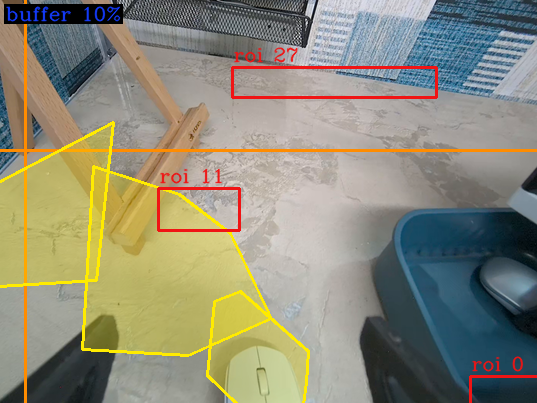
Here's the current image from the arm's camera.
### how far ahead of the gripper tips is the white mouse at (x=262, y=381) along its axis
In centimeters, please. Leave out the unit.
4

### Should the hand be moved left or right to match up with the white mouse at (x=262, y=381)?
right

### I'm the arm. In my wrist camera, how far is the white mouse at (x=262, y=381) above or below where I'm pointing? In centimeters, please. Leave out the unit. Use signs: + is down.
+12

